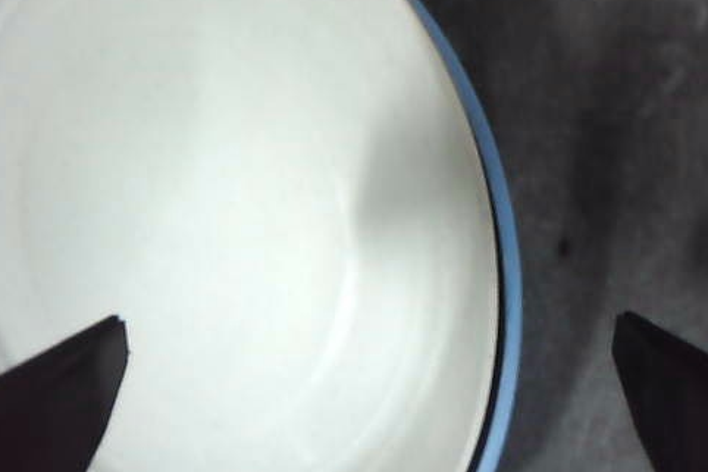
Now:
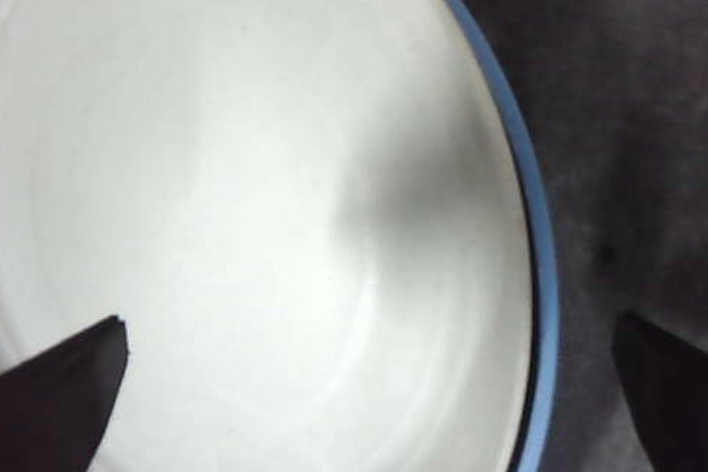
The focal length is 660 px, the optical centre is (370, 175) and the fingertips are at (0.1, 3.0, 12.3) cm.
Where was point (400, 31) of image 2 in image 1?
[378, 46]
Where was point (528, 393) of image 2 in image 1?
[494, 375]
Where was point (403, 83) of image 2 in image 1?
[380, 93]
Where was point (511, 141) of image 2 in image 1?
[479, 145]
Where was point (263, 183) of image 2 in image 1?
[250, 187]
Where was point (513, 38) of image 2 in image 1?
[478, 53]
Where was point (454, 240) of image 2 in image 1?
[429, 236]
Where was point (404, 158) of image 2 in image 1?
[381, 161]
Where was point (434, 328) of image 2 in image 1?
[411, 317]
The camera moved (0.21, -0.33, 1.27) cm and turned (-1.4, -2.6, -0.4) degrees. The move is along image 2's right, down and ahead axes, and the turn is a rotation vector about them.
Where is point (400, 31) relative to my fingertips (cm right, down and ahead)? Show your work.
In image 1: (378, 46)
Lens distortion: small
With the camera's turn undone = (378, 46) rotated by (1.4, 2.6, 0.4) degrees = (409, 29)
Parallax in x = 409 - 400 = 9 px, too small to triangulate
Depth ~ 13.9 cm
Right of the camera = (x - centre x) * depth / focal length = (400 - 370) * 13.9 / 660 = 0.6 cm
Down from the camera = (y - centre y) * depth / focal length = (31 - 175) * 13.9 / 660 = -3.0 cm
From the fingertips = (right, down, depth) - fingertips = (0.6, -3.0, 13.9) - (0.1, 3.0, 12.3) = (0.5, -6.0, 1.6) cm
Would closing now pinch that exact spot? no
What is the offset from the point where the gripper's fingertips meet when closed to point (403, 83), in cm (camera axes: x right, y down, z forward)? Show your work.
In image 1: (380, 93)
Lens distortion: small
With the camera's turn undone = (380, 93) rotated by (1.4, 2.6, 0.4) degrees = (411, 77)
Parallax in x = 411 - 403 = 8 px, too small to triangulate
Depth ~ 14.4 cm
Right of the camera = (x - centre x) * depth / focal length = (403 - 370) * 14.4 / 660 = 0.7 cm
Down from the camera = (y - centre y) * depth / focal length = (83 - 175) * 14.4 / 660 = -2.0 cm
From the fingertips = (right, down, depth) - fingertips = (0.7, -2.0, 14.4) - (0.1, 3.0, 12.3) = (0.6, -5.0, 2.1) cm
Would closing now pinch that exact spot? no
